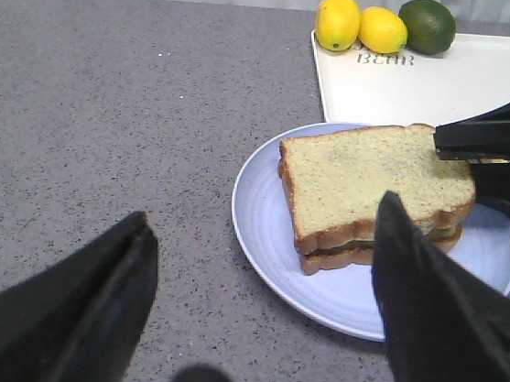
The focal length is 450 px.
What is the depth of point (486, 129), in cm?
31.6
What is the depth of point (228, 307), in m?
0.318
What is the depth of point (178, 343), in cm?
29.6
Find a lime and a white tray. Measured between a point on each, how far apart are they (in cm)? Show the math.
Lime: at (428, 26), depth ≈ 60.4 cm
White tray: at (439, 80), depth ≈ 58.7 cm
Offset across the image ≈ 7.5 cm
Depth offset = 60.4 - 58.7 = 1.7 cm
Distance = sqrt(offset across the image^2 + depth offset^2) = sqrt(7.5^2 + 1.7^2) = 7.7 cm
